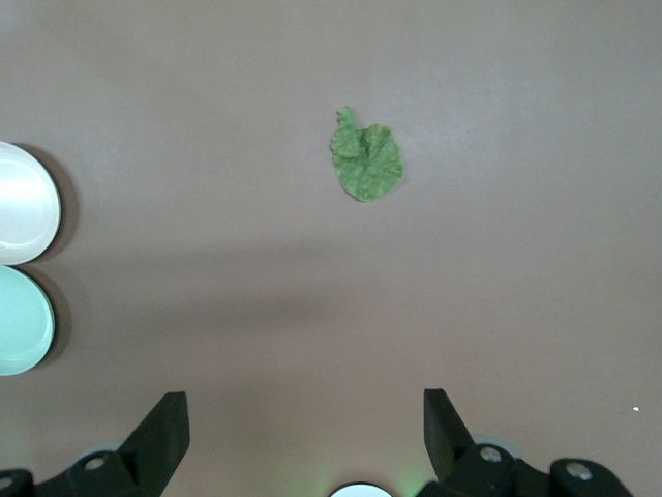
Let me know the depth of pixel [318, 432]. Estimated at 27.4 inches.
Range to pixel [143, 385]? Looks like 27.5 inches.
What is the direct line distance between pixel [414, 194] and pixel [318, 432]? Straight line: 17.3 inches.
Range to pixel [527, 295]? Maybe 25.2 inches.
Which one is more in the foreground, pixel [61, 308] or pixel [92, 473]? The nearer one is pixel [92, 473].
